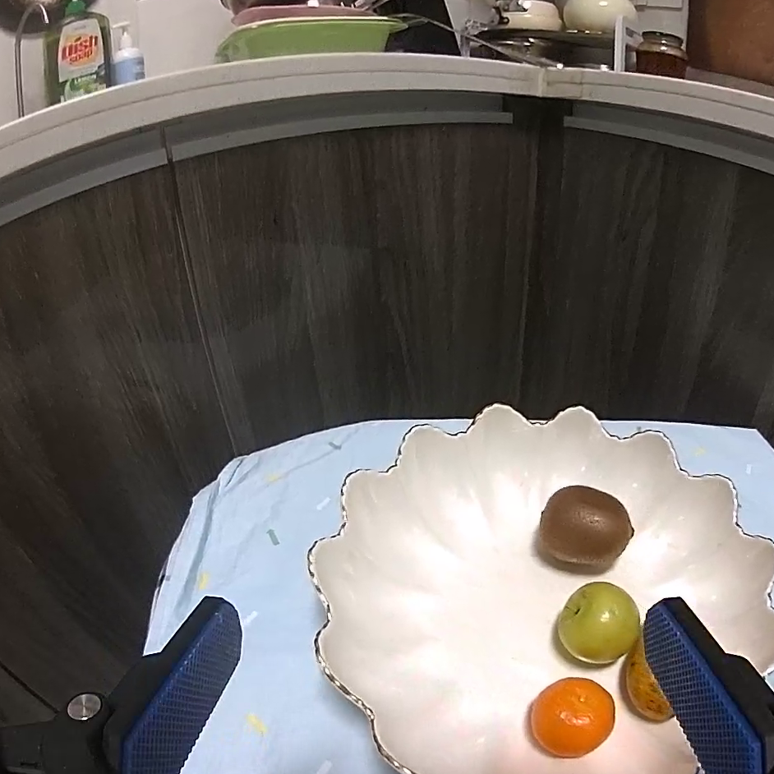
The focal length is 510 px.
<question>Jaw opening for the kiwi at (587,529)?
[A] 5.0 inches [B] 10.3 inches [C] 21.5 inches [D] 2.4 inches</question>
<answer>[D]</answer>
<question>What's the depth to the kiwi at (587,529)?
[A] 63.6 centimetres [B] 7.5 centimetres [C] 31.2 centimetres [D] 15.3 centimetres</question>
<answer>[C]</answer>
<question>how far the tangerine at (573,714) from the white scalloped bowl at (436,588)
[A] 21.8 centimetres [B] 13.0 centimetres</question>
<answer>[B]</answer>
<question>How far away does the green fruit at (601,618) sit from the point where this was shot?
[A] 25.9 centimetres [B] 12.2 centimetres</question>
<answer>[A]</answer>
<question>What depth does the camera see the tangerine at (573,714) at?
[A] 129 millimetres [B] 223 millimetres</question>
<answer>[B]</answer>
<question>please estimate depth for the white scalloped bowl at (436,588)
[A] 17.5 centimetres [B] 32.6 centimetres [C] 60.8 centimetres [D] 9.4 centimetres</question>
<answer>[B]</answer>
